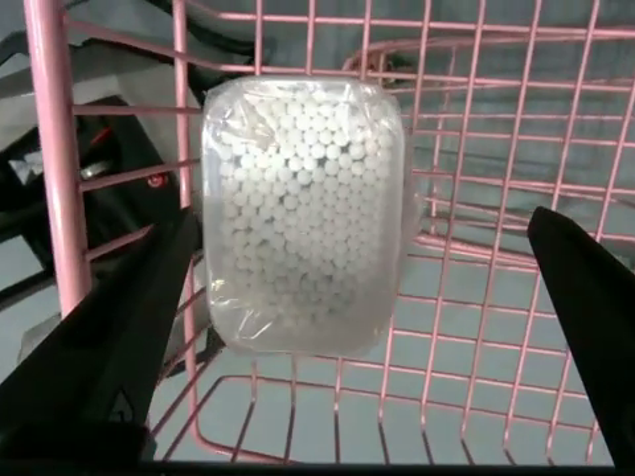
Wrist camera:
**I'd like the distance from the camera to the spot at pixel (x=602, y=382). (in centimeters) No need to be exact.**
9cm

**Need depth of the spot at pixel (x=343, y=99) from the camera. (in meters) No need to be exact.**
0.14m

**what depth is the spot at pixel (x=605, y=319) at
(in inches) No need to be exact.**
4in

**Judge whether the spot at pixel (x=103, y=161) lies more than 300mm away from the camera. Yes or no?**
yes

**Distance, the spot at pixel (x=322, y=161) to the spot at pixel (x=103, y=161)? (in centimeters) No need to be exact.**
61cm

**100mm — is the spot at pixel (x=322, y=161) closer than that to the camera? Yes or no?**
no

